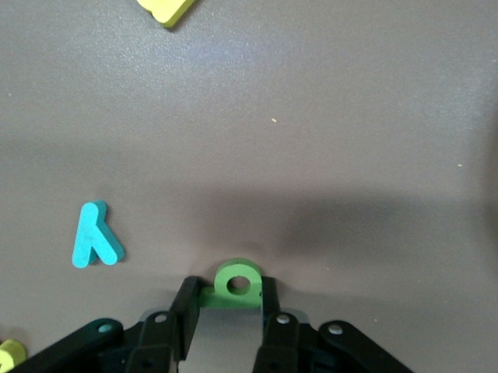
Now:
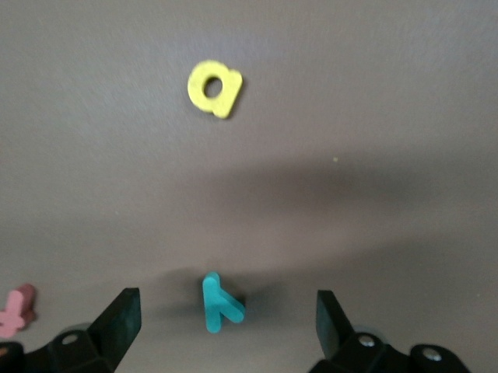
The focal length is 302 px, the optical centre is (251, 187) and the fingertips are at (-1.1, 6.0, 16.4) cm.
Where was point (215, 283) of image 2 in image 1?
[97, 212]
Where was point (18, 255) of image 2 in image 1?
out of view
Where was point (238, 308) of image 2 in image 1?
[113, 248]
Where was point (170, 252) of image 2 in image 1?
[60, 163]
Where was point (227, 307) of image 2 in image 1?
[101, 242]
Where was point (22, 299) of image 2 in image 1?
out of view
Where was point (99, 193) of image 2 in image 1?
out of view
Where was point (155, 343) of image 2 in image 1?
[13, 258]
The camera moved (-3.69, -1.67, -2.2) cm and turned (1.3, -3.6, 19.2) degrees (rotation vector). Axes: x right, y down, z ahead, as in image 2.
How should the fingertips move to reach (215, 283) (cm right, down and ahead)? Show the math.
Same point in image 1: (97, 212)
Lens distortion: small
With the camera's turn undone = (97, 212) rotated by (-1.3, 3.6, -19.2) degrees = (137, 263)
Parallax in x = 137 − 215 = -78 px
Pixels from centre = 137 − 251 = -114 px
Depth = (focal length × move right − pixels from centre × move ahead) ÷ parallax = (302 × (-3.69) − (-114) × (-2.2)) ÷ (-78) = (-1114.38 − 250.8) ÷ (-78) = -1365.18 ÷ (-78) = 17.5 cm
Right of the camera = (x − centre x) × depth ÷ focal length = (215 − 251) × 17.5 ÷ 302 = -2.1 cm
Down from the camera = (y − centre y) × depth ÷ focal length = (283 − 187) × 17.5 ÷ 302 = 5.6 cm
Offset = (right, down, depth) − fingertips = (-2.1, 5.6, 17.5) − (-1.1, 6.0, 16.4) = (-1.0, -0.4, 1.1) cm
If I closed now, would that point be between the fingertips? maybe
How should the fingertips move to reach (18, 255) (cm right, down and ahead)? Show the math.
Same point in image 1: out of view, so can't triangulate
Depth by eye ≈ 17.9 cm
Right of the camera ≈ -14.0 cm
Down from the camera ≈ 4.1 cm
Offset = (right, down, depth) − fingertips = (-14.0, 4.1, 17.9) − (-1.1, 6.0, 16.4) = (-12.9, -1.9, 1.5) cm
If I closed now, would that point be between the fingertips? no
